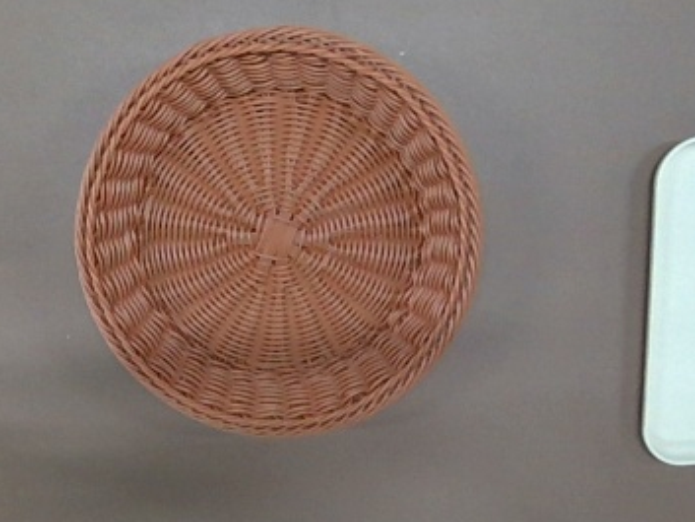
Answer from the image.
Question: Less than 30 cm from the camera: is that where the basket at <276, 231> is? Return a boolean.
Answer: False

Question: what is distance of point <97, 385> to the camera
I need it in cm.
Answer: Somewhere near 61.2 cm.

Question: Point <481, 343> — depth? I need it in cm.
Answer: It's roughly 63.2 cm from the lens.

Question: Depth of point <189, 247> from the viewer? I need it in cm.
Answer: I'd estimate 59.2 cm.

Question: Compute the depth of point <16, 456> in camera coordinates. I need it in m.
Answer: Around 0.614 m.

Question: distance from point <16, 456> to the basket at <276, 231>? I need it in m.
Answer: That's roughly 0.294 m.

